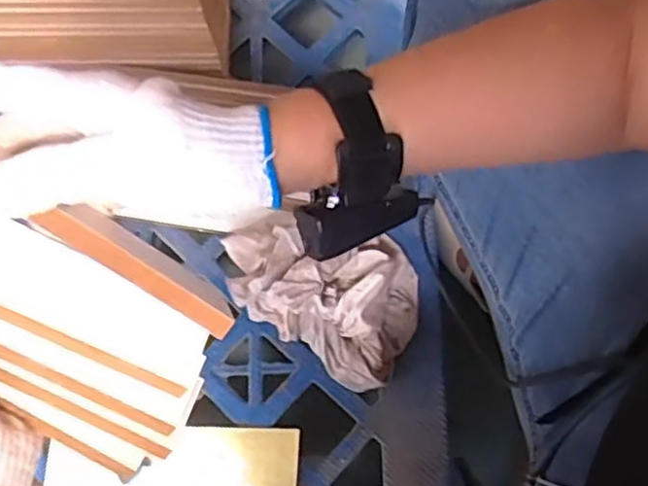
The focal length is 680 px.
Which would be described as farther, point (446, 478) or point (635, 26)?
point (446, 478)

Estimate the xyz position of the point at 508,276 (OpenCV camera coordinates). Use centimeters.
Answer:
(13.4, 2.4, 48.2)

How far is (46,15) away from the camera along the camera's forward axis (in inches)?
27.69

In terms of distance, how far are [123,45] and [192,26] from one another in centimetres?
8.6

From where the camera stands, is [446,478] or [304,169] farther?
[446,478]

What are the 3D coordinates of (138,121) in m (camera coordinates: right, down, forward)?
(-0.082, -0.054, 0.321)

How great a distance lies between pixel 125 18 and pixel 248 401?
15.73 inches

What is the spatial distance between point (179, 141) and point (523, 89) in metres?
0.177

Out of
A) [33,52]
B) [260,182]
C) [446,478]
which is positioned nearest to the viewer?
[260,182]

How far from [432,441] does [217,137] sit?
1.507 ft

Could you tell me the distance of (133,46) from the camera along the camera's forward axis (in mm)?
745

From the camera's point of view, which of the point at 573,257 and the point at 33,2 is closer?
the point at 573,257

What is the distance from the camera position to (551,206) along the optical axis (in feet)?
1.406

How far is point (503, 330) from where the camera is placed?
0.519m

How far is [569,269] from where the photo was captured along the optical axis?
1.454 ft

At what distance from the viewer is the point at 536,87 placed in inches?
13.96

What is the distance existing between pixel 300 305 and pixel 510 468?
14.08 inches

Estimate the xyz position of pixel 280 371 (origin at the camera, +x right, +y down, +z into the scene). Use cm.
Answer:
(-4.5, 13.6, 72.0)

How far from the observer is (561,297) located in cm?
45.8

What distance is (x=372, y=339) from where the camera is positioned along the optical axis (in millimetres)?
655

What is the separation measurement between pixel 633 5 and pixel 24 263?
0.333 meters

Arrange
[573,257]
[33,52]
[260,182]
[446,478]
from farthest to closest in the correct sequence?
[33,52] → [446,478] → [573,257] → [260,182]

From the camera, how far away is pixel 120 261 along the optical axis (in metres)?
0.352
